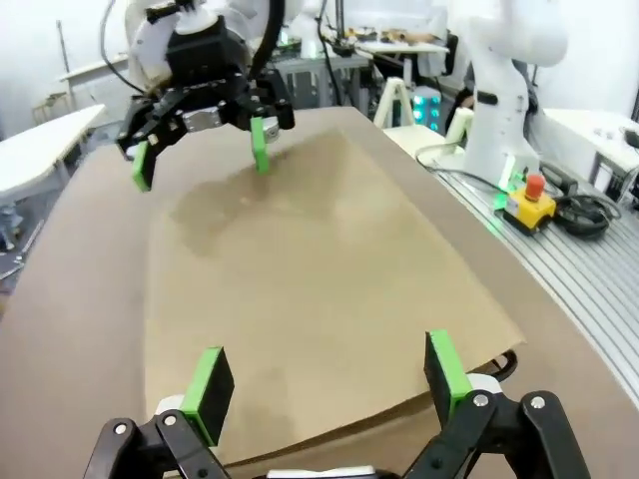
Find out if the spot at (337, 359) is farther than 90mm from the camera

Yep

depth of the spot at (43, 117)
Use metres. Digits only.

2.778

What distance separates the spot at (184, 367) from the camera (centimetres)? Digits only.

18.0

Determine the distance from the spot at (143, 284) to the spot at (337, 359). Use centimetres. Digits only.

25.8

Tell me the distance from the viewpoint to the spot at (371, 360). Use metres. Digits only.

0.170

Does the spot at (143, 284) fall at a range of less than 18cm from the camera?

Nope

